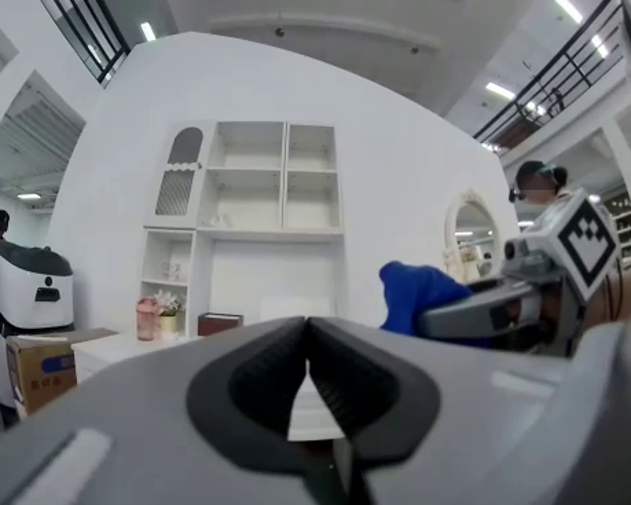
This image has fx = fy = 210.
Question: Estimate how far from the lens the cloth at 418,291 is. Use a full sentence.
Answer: From the lens, the cloth at 418,291 is about 177 millimetres away.

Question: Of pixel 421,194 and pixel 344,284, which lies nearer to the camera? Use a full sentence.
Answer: Of the two, pixel 421,194 and pixel 344,284, the one nearest the camera is pixel 344,284.

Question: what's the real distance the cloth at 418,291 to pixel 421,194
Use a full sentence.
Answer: The distance from the cloth at 418,291 to pixel 421,194 is 1396 millimetres.

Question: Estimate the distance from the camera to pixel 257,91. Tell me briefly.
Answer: Judging by eye, pixel 257,91 is 1280 millimetres from the camera.

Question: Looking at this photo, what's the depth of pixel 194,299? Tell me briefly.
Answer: The range from the camera to pixel 194,299 is 884 millimetres.

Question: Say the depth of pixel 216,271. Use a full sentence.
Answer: In this image, the depth of pixel 216,271 is roughly 1100 millimetres.

